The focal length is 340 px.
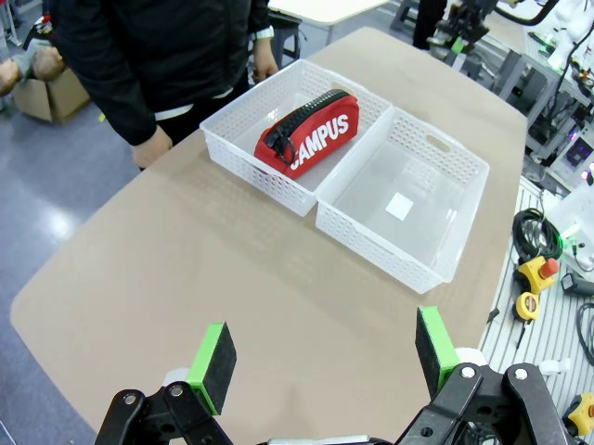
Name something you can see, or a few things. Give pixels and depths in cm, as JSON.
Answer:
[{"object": "pouch", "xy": [311, 132], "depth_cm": 51.6}, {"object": "yellow stop button", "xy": [537, 278], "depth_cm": 62.3}, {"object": "basket", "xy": [372, 246], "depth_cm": 45.6}]

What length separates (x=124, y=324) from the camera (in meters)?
0.387

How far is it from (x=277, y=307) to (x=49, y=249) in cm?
148.6

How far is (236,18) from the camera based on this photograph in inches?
23.09

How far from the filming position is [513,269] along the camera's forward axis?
27.80 inches

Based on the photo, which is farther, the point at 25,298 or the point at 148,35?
the point at 148,35

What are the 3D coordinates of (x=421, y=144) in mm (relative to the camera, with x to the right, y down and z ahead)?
(234, -162, 604)

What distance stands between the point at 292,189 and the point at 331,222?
72 millimetres

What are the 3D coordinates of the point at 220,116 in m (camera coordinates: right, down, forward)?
(-0.128, -0.181, 0.514)

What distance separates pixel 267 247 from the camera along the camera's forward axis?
0.482m

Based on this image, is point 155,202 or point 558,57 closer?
point 155,202

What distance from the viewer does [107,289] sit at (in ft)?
1.335

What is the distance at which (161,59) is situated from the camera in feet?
1.815

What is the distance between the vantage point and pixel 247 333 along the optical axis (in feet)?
1.351

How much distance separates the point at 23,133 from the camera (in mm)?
1679

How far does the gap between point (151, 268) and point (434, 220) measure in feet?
1.517

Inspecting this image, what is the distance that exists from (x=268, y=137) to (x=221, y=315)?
10.21 inches

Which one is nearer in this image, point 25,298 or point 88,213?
point 25,298
